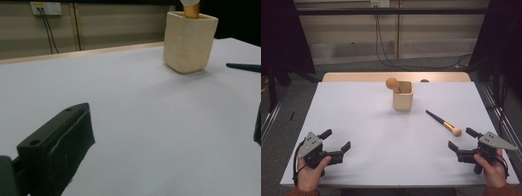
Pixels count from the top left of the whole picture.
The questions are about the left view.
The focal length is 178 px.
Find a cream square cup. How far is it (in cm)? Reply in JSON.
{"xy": [189, 41], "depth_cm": 32.8}
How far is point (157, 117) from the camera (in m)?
0.25
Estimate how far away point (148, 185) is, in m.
0.16
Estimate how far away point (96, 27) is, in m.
1.43
